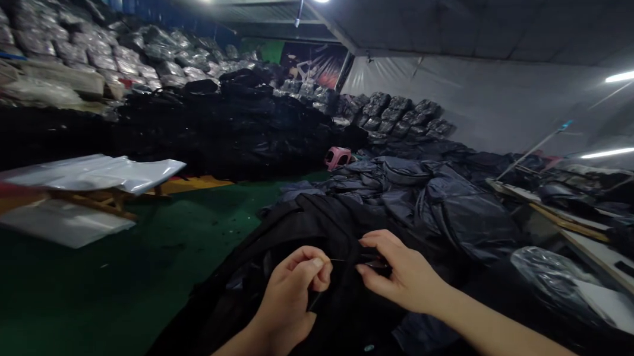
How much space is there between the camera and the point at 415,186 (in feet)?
4.531

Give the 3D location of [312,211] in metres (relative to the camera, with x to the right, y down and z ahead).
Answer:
(-0.008, 0.083, 0.356)

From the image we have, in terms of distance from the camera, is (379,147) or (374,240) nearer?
(374,240)

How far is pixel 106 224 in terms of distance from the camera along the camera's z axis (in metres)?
1.037

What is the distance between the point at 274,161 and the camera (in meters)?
1.952

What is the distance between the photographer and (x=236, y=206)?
144.9cm

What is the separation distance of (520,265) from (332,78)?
20.611 ft

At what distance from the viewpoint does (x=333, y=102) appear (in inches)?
188.37

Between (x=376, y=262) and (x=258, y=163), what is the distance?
1.846m

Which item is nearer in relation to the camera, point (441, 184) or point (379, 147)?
point (441, 184)

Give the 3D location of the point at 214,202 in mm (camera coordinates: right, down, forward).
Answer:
(-755, 240, 1427)

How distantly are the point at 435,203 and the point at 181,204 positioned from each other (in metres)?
1.648

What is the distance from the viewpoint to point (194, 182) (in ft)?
5.521

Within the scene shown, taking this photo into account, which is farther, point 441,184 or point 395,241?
point 441,184

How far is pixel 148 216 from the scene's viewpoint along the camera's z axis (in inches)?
45.73

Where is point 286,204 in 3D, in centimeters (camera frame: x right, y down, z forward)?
(-7.0, 8.3, 44.2)

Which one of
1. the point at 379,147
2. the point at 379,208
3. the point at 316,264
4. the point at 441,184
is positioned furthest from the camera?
the point at 379,147

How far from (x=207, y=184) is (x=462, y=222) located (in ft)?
6.377

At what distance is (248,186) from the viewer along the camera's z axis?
1.773 meters

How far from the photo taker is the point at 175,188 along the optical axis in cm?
148.6

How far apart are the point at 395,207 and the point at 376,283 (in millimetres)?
1149

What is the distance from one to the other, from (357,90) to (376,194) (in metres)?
5.039

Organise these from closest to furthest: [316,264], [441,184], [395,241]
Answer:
1. [316,264]
2. [395,241]
3. [441,184]
